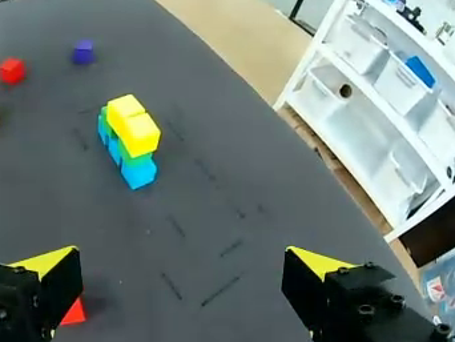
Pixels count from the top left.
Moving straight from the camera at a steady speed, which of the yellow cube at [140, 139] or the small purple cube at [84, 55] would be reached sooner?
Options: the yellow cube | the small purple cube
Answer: the yellow cube
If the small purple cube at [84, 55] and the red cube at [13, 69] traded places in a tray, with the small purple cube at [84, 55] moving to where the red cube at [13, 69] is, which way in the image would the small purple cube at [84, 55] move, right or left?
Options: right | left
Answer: left
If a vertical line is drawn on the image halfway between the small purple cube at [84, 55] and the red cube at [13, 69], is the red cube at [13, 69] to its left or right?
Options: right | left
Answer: left
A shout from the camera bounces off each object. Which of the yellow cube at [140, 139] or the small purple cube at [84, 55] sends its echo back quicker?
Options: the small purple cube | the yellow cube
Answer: the yellow cube
